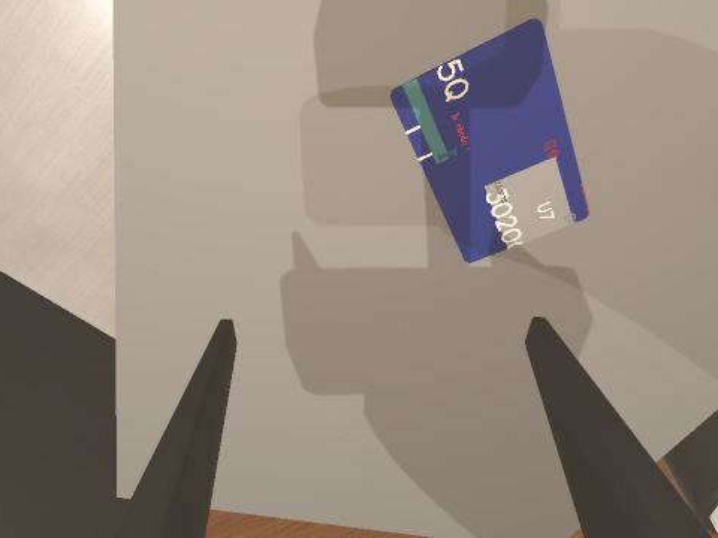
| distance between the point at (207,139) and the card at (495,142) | 11 cm |
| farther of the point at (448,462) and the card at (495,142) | the point at (448,462) |
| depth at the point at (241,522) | 179 cm |
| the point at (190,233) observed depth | 21 cm |
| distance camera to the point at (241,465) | 32 cm |
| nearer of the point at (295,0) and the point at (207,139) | the point at (295,0) |
